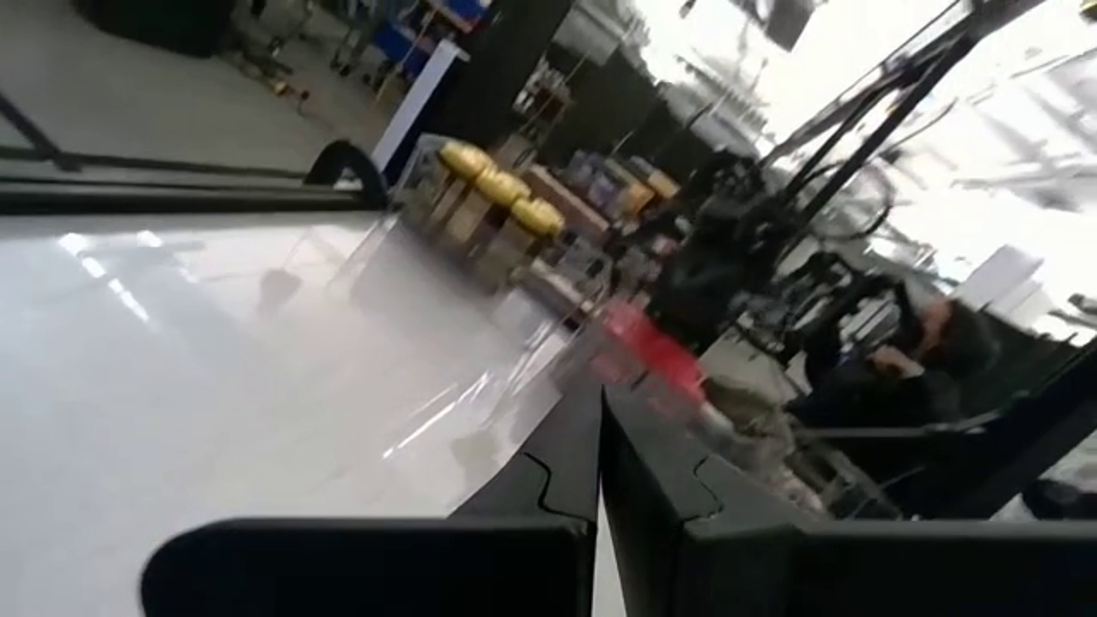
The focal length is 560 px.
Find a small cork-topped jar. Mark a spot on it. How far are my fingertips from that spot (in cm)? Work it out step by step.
Where the fingertips would meet: pixel (603, 410), depth ≈ 11.0 cm
Small cork-topped jar: pixel (482, 213), depth ≈ 61.8 cm
Forward = object depth - fingertip depth = 61.8 - 11.0 = 50.8 cm
Right of the fingertips ≈ -8.7 cm
Down from the fingertips ≈ -13.0 cm
Straight-line distance = √(forward² + right² + down²) = √(50.8² + (-8.7)² + (-13.0)²) = 53.2 cm
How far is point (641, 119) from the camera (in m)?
3.69
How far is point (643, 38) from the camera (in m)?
3.95
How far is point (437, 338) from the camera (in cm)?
49.6
